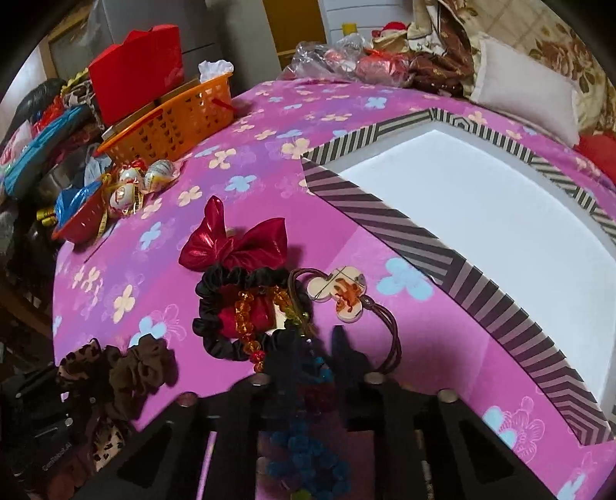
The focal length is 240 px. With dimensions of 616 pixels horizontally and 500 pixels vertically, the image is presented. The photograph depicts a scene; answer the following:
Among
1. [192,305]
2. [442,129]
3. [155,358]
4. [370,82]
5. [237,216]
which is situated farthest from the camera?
[370,82]

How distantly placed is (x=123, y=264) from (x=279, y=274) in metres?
0.216

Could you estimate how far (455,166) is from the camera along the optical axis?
0.199 m

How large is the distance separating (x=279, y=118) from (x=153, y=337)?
0.408 m

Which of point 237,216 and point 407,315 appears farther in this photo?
point 237,216

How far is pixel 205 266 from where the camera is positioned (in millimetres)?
170

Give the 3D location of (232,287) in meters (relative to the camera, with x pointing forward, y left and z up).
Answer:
(0.128, 0.043, -0.008)

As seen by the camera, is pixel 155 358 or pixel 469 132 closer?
pixel 155 358

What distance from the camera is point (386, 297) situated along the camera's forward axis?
5.41 inches

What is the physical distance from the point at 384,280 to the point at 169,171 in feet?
1.082

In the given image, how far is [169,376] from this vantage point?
130mm

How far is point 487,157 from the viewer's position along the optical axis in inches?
8.00

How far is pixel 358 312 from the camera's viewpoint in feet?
0.428

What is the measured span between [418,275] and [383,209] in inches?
1.88

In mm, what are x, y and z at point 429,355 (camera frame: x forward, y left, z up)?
(112, -65, -45)

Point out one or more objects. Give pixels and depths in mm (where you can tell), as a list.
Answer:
- blue bead string (308, 453)
- red satin bow (235, 246): 151 mm
- black scrunchie (216, 307): 131 mm
- pillow (523, 92)
- clover charm (339, 292): 138 mm
- striped box (404, 234): 131 mm

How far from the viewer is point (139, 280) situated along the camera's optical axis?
0.624 feet

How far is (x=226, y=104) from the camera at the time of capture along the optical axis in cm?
37.3
